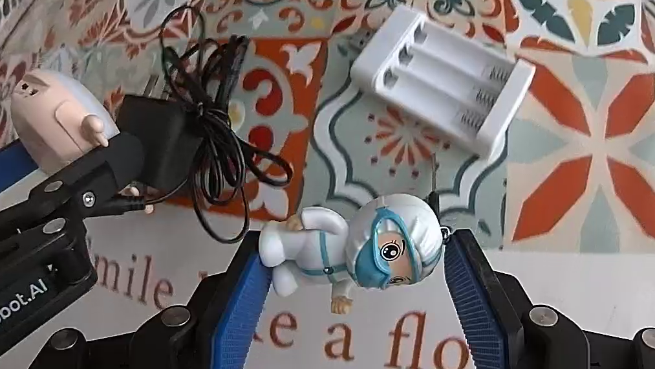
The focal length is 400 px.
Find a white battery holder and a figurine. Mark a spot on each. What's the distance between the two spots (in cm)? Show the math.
White battery holder: at (461, 87), depth ≈ 17.8 cm
Figurine: at (390, 245), depth ≈ 10.0 cm
Gap across the image ≈ 6.4 cm
Depth gap = 17.8 − 10.0 = 7.8 cm
Total distance = √(gap across the image² + depth gap²) = √(6.4² + 7.8²) = 10.1 cm
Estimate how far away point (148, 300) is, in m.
0.174
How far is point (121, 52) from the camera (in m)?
0.239
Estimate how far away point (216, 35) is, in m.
0.224
